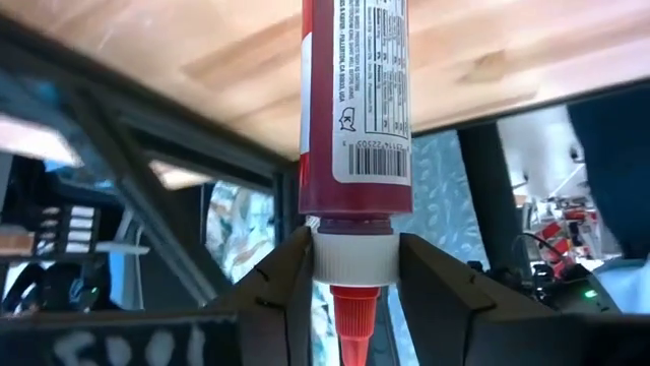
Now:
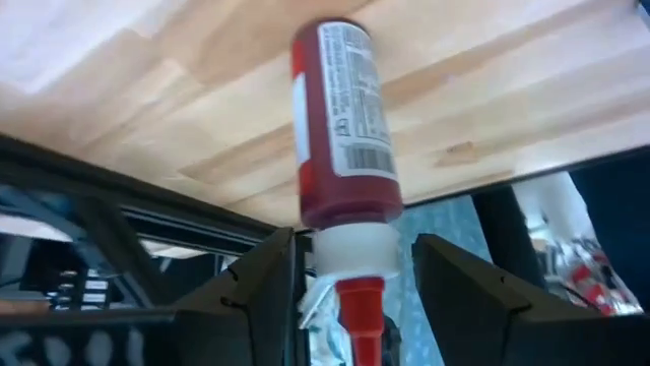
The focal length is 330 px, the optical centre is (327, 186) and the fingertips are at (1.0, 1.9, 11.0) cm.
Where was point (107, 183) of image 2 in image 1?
[99, 77]
